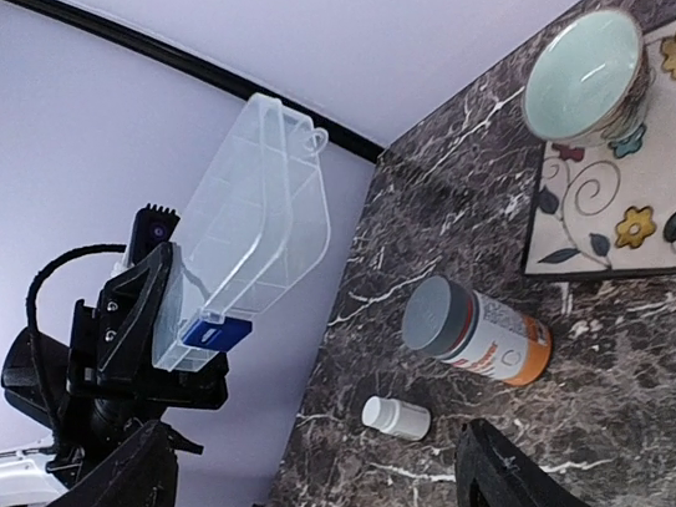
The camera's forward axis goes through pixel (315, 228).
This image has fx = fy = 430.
Operator: Tell me the x, y, z offset in mm from the gripper's fingertips to the bottle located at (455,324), along camera axes x right, y down, z forward.
Robot: (85, 6, 152)
